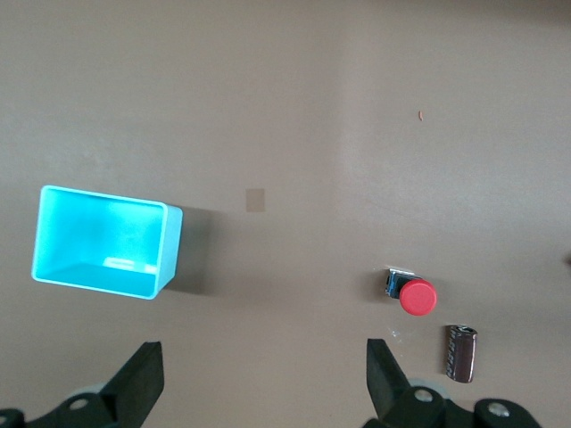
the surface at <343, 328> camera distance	44.0 cm
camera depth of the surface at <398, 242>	43.3 cm
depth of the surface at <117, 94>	44.1 cm
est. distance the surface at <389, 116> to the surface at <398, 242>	15.7 cm
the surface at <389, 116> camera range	42.6 cm
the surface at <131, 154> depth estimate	44.4 cm
